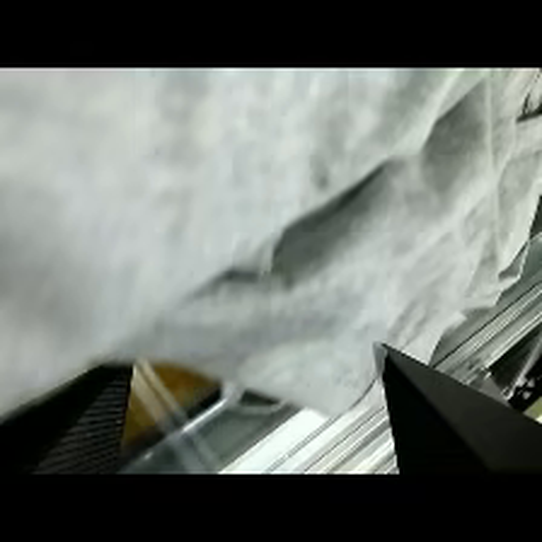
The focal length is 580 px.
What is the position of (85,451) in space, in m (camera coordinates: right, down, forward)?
(-0.033, 0.034, 0.115)

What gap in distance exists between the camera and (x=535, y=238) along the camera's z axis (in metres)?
0.379

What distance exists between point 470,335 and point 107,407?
34.5 cm

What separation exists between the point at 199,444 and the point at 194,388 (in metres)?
0.041

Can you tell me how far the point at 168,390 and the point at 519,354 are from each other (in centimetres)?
35.8

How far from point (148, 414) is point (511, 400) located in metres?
0.450

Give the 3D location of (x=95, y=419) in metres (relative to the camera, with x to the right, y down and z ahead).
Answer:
(-0.033, 0.030, 0.123)

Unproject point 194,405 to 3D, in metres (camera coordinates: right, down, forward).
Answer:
(-0.026, 0.057, 0.264)

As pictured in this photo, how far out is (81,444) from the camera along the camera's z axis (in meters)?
0.114

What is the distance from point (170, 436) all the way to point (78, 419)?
0.156 m

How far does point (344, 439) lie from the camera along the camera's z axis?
0.378m

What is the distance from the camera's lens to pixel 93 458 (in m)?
0.120

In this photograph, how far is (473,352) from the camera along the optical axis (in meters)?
0.419

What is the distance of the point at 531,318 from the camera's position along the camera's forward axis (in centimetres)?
44.0

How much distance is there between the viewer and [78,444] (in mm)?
113

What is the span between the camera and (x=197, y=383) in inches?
9.95

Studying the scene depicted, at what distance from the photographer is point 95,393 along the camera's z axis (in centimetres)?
13.0
